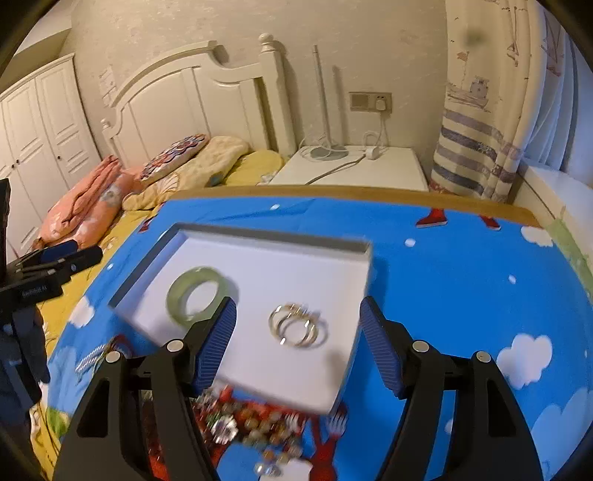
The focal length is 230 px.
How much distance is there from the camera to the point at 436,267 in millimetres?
223

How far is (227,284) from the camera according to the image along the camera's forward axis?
25.4 centimetres

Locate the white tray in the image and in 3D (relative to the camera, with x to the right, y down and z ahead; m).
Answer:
[259,236], at (-0.047, -0.010, 0.277)

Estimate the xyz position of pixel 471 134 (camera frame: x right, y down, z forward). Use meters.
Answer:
(0.487, -0.311, 0.444)

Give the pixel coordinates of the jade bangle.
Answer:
(196, 294)

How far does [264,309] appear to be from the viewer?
0.733ft

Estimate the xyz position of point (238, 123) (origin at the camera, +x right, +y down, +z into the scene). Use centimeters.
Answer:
(-28.7, -58.1, 96.0)

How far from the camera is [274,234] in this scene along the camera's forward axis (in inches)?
10.51

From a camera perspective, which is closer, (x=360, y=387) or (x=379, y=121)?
(x=360, y=387)

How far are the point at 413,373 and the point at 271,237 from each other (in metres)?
0.227

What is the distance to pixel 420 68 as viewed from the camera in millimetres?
588

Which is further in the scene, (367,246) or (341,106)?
(341,106)

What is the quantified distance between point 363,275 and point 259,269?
11.7 centimetres

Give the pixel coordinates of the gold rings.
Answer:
(298, 325)

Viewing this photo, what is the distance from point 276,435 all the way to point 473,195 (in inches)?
29.10

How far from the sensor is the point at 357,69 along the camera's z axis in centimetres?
68.5

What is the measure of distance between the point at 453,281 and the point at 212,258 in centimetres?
29.8

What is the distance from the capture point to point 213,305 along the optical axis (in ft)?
0.701

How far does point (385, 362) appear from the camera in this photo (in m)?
0.075

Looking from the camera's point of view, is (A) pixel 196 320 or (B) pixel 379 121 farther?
(B) pixel 379 121

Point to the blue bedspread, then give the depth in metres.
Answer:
[463,281], 0.201 metres
